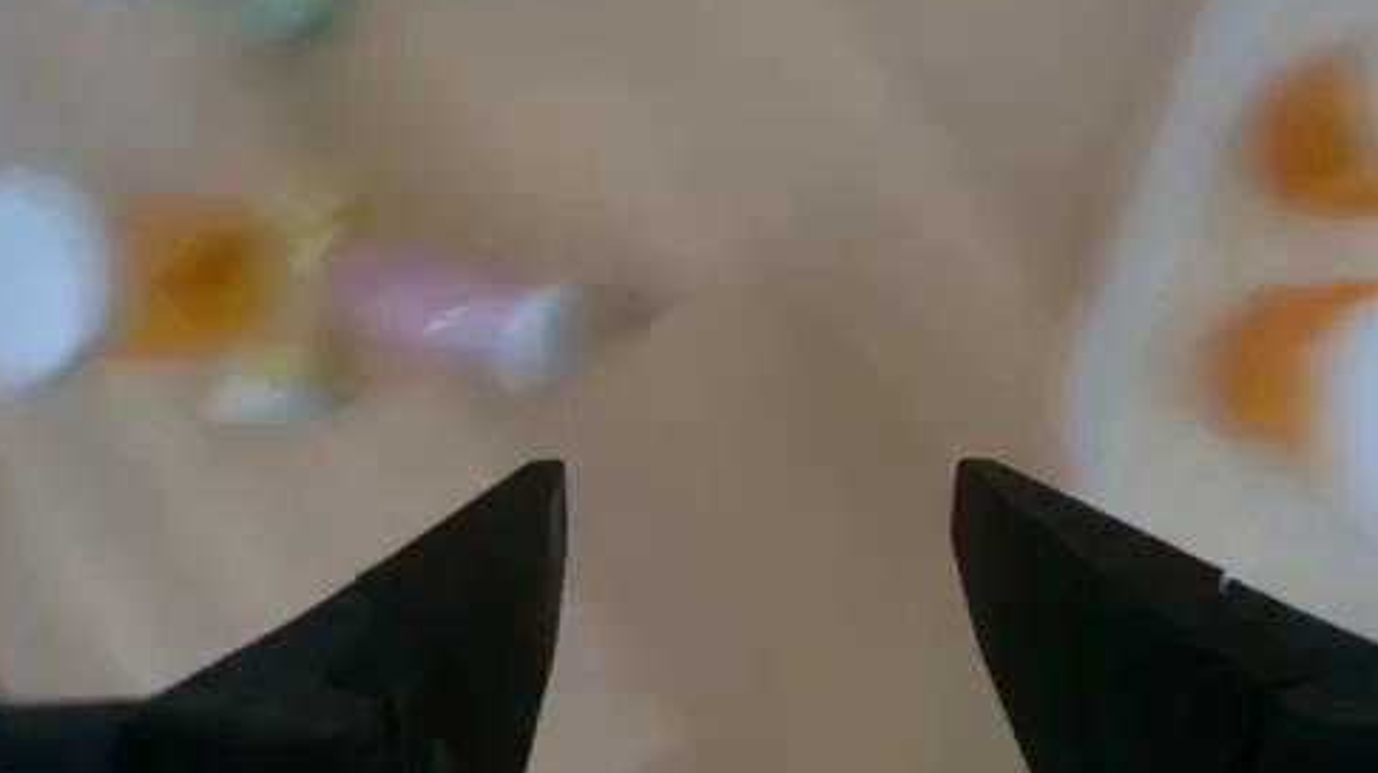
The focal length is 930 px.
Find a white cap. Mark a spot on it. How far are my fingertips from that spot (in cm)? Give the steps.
Where the fingertips would meet: pixel (785, 500), depth: about 10.9 cm
White cap: pixel (9, 299), depth: about 19.8 cm
Ahead = object depth - fingertip depth = 19.8 - 10.9 = 8.9 cm
Right of the fingertips: about -15.9 cm
Down from the fingertips: about -2.8 cm
Straight-line distance = sqrt(ahead^2 + right^2 + down^2) = sqrt(8.9^2 + (-15.9)^2 + (-2.8)^2) = 18.4 cm
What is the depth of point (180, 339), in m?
0.245
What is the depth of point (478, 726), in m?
0.069
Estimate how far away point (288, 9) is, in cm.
24.8
